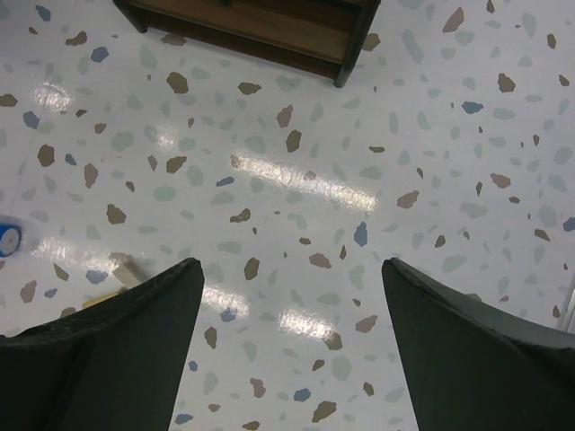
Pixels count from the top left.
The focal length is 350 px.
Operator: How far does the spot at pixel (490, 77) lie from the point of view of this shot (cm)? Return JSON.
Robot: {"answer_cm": 32.2}
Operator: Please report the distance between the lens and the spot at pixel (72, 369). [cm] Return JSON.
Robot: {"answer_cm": 6.3}
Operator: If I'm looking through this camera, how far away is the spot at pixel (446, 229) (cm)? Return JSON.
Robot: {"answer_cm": 32.5}
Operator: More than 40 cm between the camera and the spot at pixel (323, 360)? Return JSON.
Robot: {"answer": false}
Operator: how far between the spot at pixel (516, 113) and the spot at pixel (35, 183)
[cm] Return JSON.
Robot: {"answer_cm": 43.6}
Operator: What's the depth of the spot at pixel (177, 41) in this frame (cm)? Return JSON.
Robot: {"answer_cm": 30.6}
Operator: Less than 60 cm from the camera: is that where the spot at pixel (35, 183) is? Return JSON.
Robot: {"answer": true}
